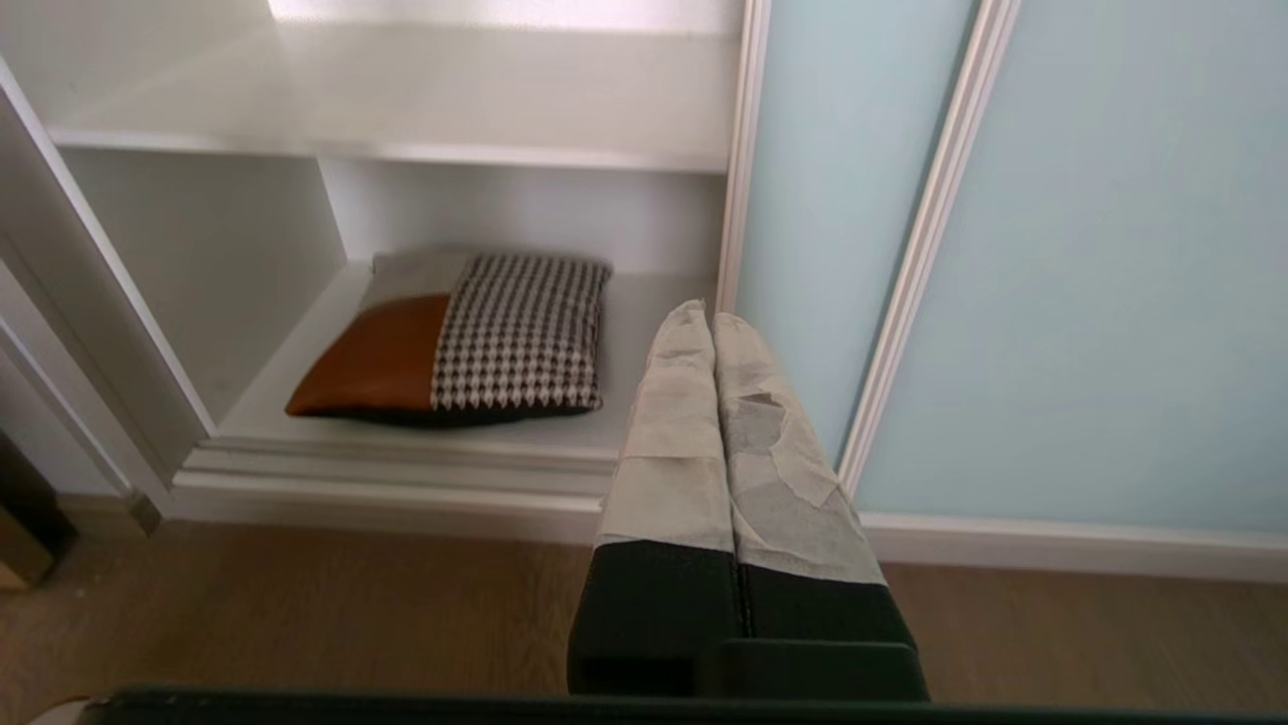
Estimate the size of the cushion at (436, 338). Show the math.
Actual size ≈ 38.8 cm
Endpoints: (340, 335), (598, 344)
Size in pixels = sqrt((598 - 340)^2 + (344 - 335)^2) = 258 px
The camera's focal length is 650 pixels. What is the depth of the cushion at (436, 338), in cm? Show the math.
Depth = focal length * actual size / size in pixels = 650 * 38.8 / 258 = 97.8 cm
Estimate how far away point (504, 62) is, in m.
0.883
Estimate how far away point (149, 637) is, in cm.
81.5
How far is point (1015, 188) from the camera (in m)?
0.581
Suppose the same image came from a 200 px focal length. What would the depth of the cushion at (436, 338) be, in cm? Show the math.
Depth = focal length * actual size / size in pixels = 200 * 38.8 / 258 = 30.1 cm
